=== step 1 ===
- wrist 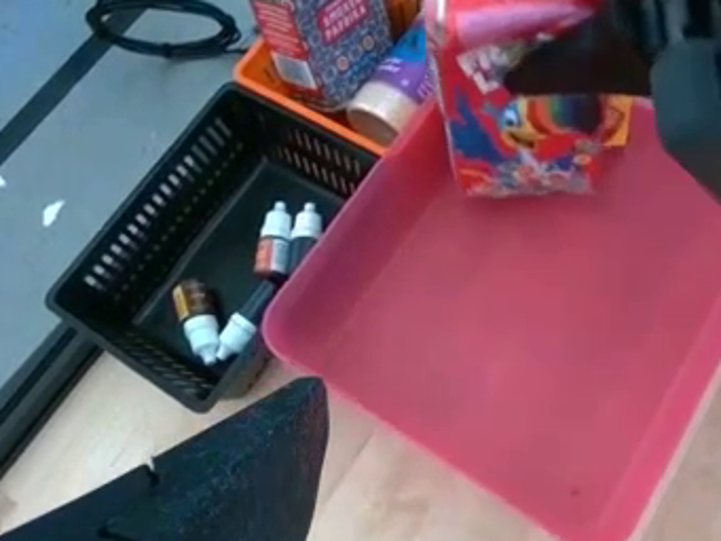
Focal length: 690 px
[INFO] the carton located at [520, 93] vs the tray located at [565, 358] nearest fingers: carton
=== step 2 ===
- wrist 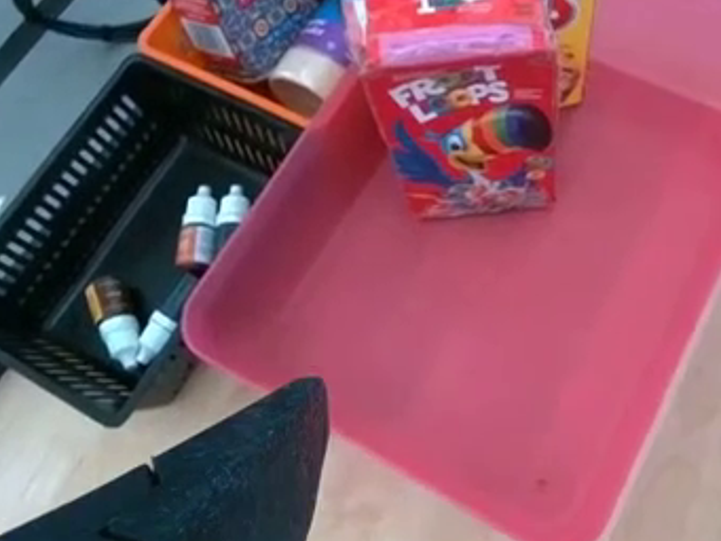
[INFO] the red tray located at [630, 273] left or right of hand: right
